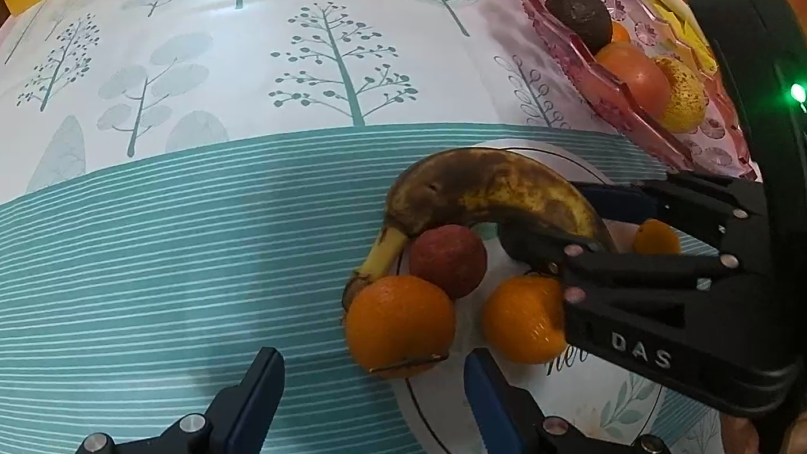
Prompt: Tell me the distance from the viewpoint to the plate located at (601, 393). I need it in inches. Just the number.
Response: 6

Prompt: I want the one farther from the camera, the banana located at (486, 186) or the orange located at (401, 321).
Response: banana

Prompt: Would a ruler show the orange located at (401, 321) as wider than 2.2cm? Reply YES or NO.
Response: YES

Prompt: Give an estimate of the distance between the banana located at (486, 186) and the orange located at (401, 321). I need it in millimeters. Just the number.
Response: 73

